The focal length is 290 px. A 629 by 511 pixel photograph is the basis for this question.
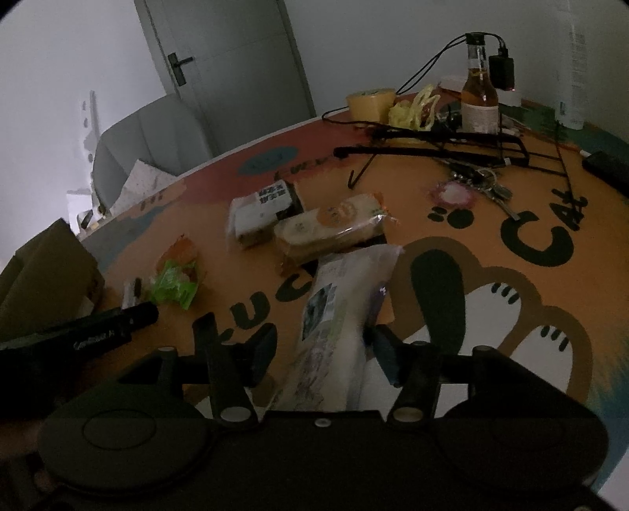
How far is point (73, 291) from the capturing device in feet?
0.71

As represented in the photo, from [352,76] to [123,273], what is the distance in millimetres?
1295

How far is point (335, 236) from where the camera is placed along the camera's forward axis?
0.22 metres

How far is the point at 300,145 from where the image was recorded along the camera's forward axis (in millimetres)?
427

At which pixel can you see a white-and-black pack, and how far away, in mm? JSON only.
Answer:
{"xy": [260, 212], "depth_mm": 252}

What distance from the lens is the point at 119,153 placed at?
33.45 inches

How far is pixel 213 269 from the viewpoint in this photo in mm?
255

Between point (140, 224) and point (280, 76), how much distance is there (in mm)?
1699

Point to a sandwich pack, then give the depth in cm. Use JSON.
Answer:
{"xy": [330, 228], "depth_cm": 21.8}

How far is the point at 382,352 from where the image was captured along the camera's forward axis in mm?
112

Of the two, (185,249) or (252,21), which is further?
(252,21)

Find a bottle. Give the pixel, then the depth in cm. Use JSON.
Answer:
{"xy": [478, 98], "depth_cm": 28.6}

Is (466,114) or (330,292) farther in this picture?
(466,114)

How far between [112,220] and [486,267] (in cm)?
58.4

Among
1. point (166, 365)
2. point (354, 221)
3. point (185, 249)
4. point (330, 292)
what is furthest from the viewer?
point (185, 249)

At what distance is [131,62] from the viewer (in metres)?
1.19

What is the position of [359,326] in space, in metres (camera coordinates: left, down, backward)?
(-0.016, 0.030, -0.128)

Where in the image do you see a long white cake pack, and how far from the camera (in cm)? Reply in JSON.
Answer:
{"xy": [338, 311], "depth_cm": 13.1}

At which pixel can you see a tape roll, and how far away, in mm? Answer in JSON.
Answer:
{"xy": [370, 104], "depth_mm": 394}

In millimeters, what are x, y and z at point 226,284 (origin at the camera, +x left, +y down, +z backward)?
(81, 21, -236)

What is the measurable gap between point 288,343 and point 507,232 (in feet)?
0.61

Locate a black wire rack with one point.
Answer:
(440, 142)

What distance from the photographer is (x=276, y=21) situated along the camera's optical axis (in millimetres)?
1394
